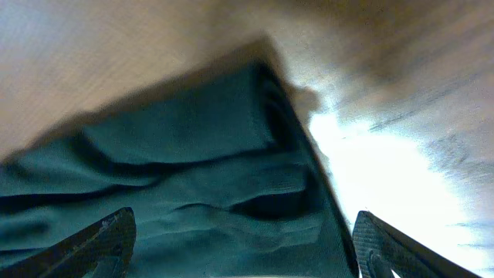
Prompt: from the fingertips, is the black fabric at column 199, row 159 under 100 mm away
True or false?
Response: true

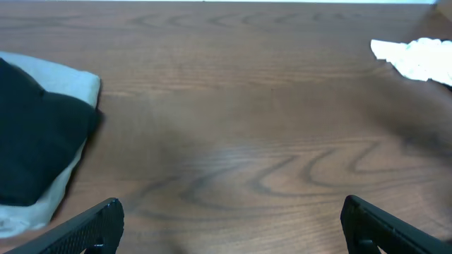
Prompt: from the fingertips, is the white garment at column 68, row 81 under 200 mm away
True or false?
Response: false

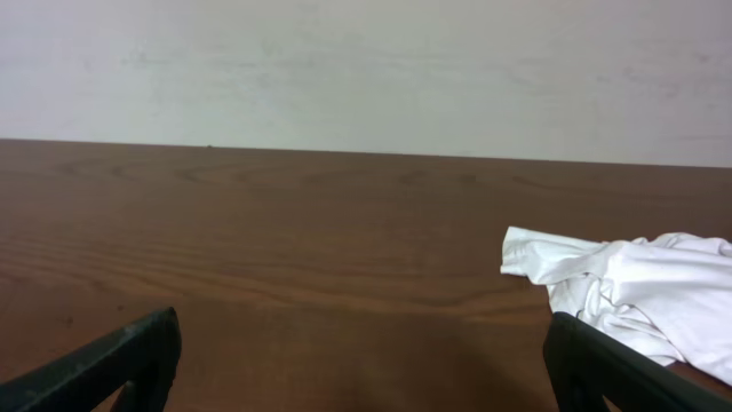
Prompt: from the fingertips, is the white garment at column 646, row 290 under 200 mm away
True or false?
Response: false

